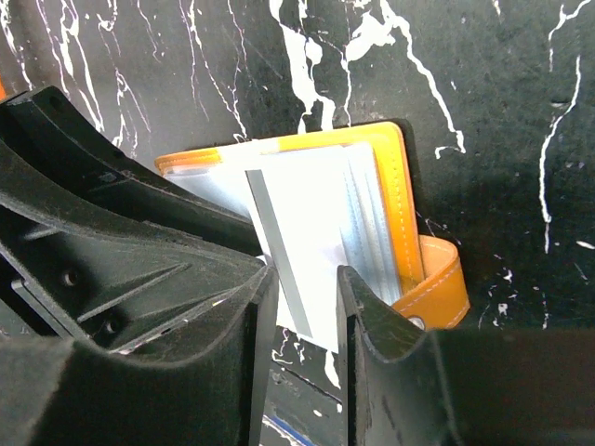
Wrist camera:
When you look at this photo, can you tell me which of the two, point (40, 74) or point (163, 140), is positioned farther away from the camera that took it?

point (40, 74)

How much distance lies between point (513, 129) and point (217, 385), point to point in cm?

10.0

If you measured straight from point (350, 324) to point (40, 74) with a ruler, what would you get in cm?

35.9

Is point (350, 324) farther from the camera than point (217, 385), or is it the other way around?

point (350, 324)

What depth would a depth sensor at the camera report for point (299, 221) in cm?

16.8

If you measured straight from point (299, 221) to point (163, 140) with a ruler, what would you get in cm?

12.1

